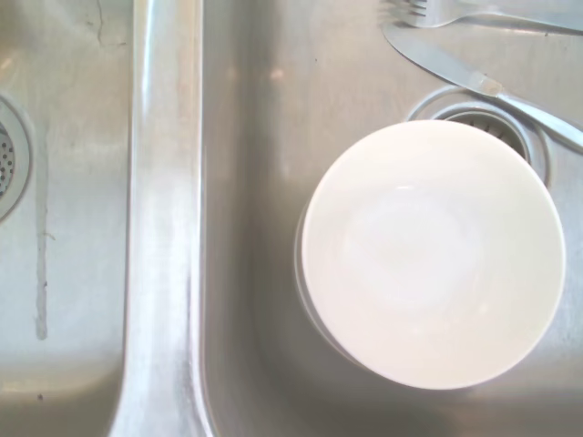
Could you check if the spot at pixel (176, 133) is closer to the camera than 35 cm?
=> yep
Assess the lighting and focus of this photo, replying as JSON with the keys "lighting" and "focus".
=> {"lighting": "bright", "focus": "slightly soft"}
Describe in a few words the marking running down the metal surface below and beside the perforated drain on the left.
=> A long grey vertical streak
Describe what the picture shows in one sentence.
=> Stacked white bowls sit in one basin of a stainless steel double sink, with a fork and a knife near the drain.
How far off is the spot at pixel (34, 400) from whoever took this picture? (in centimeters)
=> Close to 38.9 cm.
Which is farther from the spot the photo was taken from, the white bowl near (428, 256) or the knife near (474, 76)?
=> The knife lies farther out.
